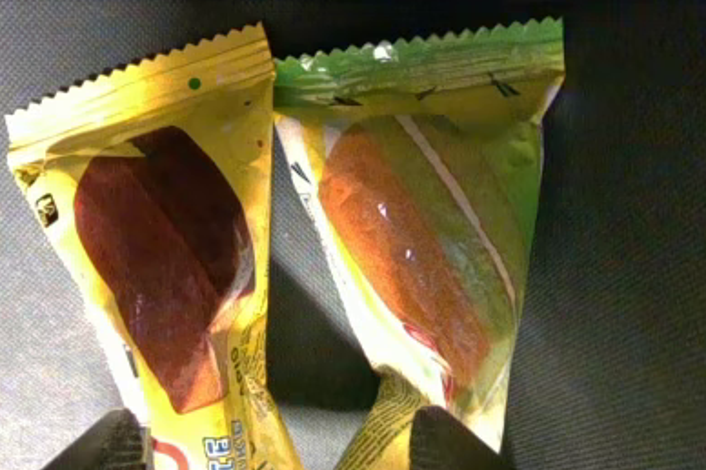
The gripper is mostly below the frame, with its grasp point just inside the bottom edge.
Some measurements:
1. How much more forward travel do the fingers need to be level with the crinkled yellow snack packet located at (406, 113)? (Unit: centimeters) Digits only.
3.3
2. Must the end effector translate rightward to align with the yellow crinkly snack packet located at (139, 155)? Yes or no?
No.
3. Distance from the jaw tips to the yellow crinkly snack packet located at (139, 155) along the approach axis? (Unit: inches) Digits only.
1.1
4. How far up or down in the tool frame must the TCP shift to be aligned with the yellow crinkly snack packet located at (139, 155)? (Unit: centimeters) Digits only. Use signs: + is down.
-4.1
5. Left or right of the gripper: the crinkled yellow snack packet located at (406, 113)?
right
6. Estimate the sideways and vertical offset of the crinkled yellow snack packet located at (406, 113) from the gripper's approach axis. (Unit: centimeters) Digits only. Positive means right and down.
[2.4, -4.7]
